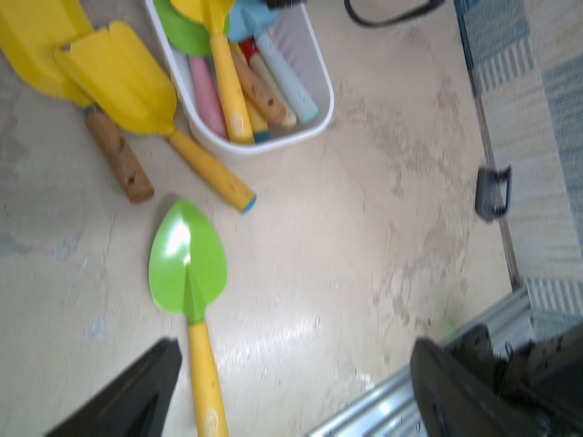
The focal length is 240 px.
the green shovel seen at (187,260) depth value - 24.2 centimetres.
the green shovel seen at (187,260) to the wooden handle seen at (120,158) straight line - 10.2 centimetres.
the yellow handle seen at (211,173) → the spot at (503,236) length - 65.7 centimetres.
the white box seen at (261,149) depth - 23.1 centimetres.
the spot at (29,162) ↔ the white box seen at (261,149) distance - 18.8 centimetres.
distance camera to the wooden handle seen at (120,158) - 21.0 centimetres.
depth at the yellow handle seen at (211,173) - 25.0 centimetres.
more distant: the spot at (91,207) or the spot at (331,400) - The spot at (331,400).
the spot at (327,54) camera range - 36.6 centimetres.
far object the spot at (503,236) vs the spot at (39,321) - The spot at (503,236).
